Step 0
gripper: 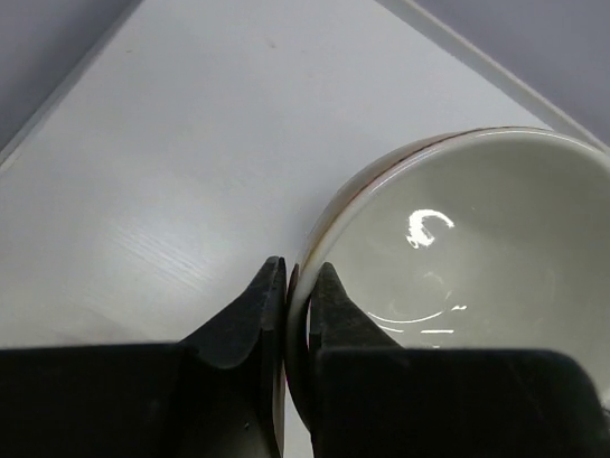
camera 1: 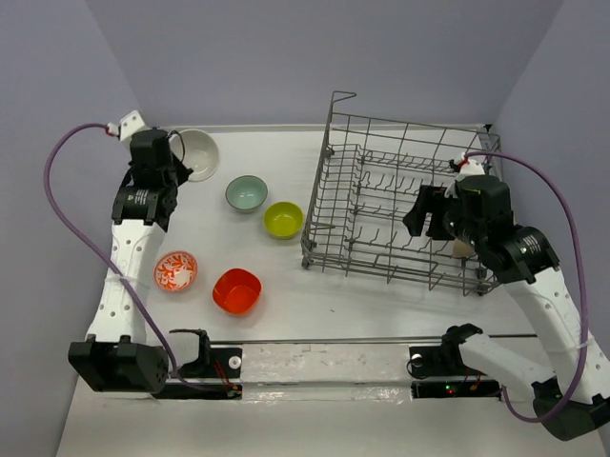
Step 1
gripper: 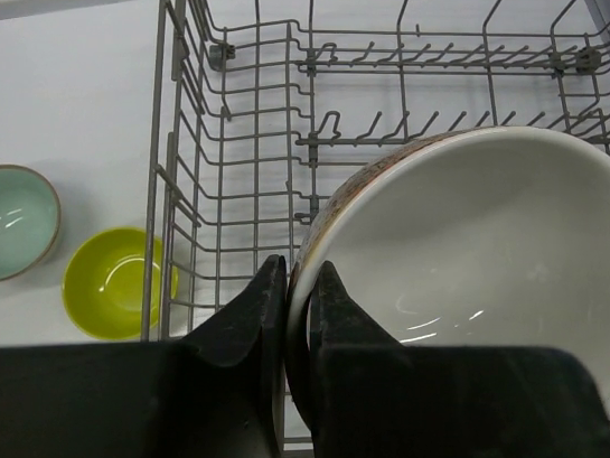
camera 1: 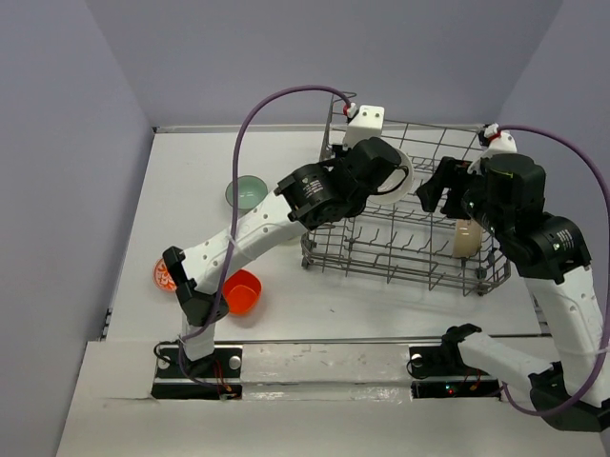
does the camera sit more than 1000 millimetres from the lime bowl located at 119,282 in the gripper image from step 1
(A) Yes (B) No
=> (B)
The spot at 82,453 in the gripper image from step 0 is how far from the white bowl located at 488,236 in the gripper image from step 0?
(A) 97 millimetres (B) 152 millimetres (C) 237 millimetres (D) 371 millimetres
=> (B)
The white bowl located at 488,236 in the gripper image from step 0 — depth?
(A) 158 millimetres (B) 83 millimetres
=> (A)
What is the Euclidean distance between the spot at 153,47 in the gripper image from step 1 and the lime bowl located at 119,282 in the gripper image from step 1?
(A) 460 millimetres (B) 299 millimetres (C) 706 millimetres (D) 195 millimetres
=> (B)
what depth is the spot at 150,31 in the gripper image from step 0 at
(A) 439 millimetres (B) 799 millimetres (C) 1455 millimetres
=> (A)
